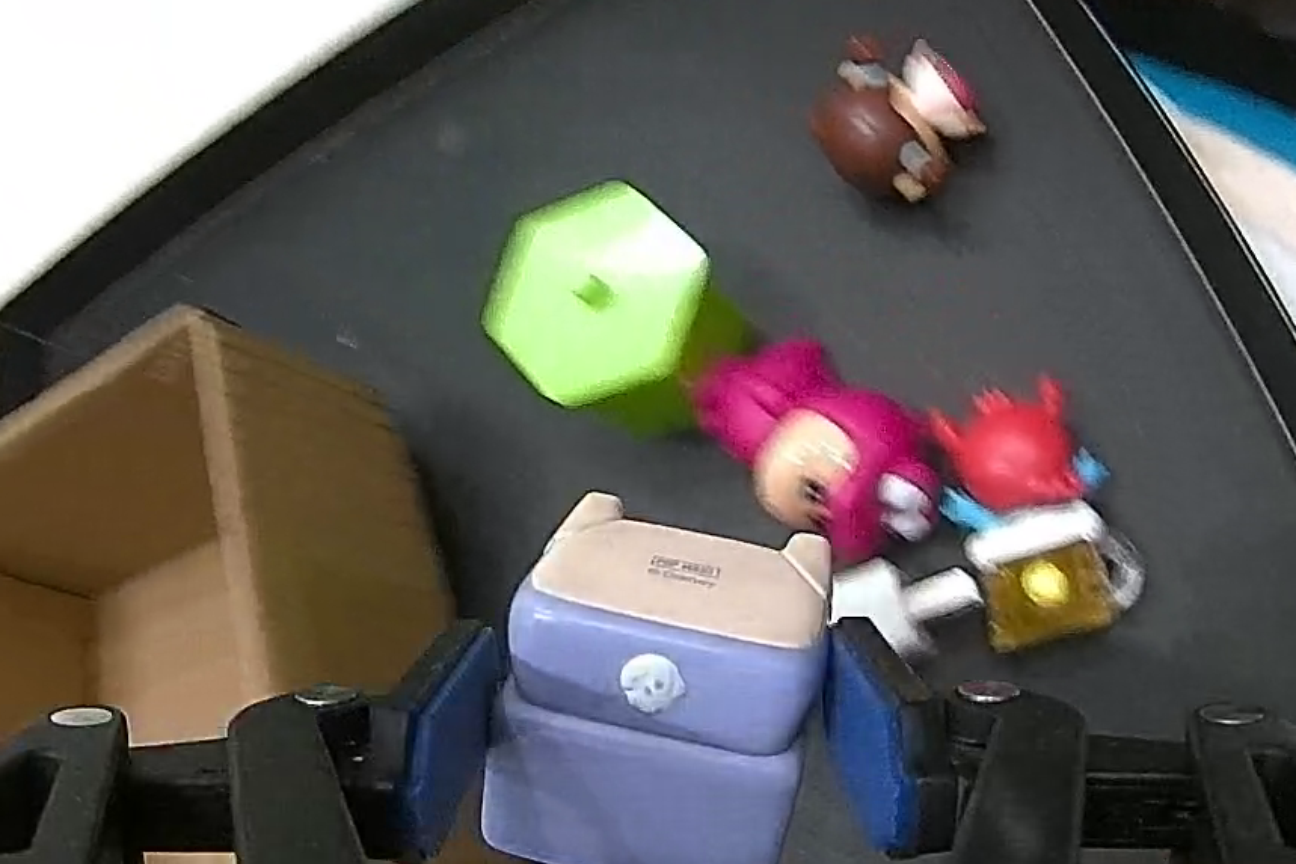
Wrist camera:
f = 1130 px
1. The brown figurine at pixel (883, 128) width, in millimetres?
around 38 millimetres
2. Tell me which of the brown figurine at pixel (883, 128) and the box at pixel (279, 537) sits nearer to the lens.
the box
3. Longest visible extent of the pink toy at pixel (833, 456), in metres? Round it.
around 0.07 metres
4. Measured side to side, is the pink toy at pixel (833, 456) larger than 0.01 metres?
yes
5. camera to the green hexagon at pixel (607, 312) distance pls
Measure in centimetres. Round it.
around 27 centimetres
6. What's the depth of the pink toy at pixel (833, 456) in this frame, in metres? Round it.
around 0.26 metres
